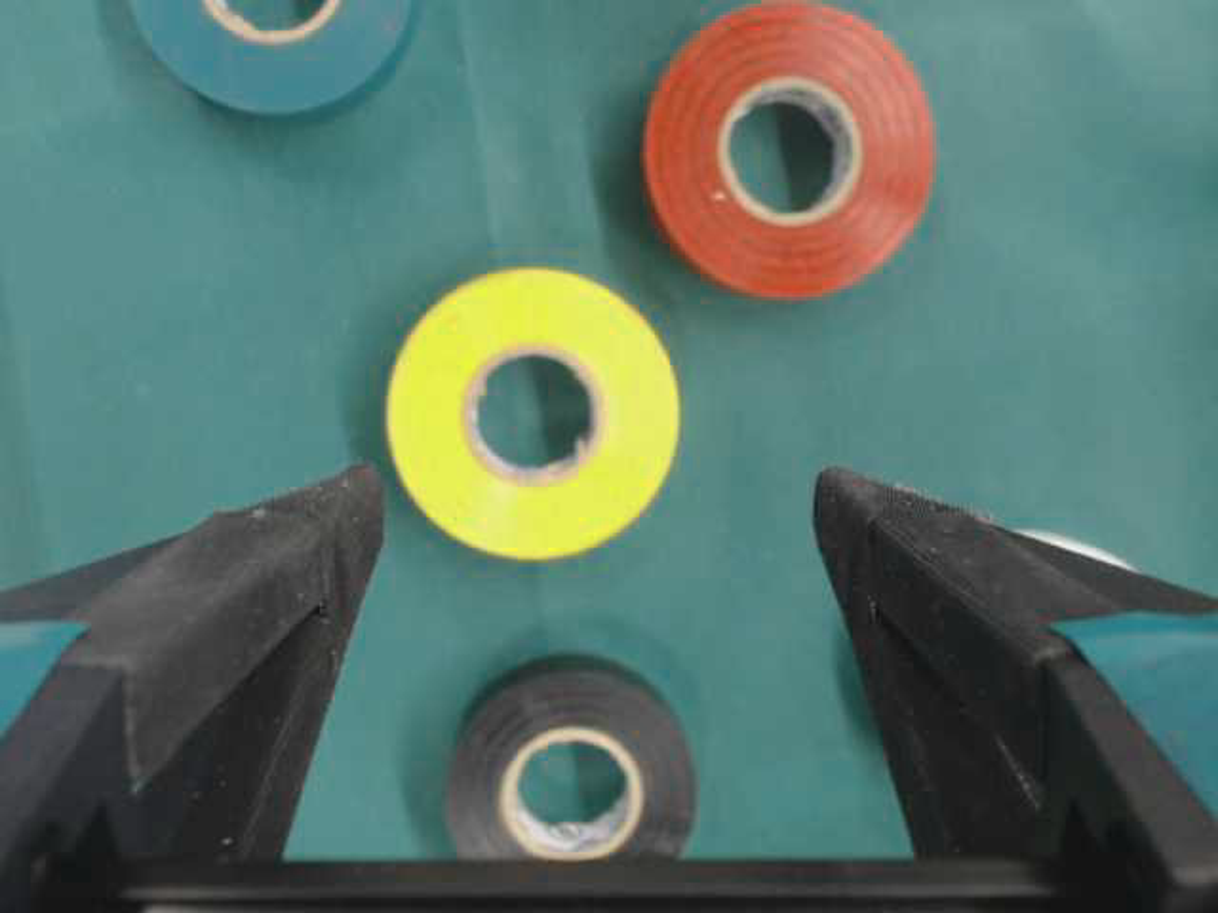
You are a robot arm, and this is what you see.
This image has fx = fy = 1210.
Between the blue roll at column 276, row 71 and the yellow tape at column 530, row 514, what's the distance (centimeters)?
Approximately 13.0 centimeters.
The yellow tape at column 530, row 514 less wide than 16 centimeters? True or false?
True.
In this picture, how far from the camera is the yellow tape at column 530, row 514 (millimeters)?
Approximately 317 millimeters.
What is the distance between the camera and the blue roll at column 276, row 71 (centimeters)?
Approximately 30.5 centimeters.
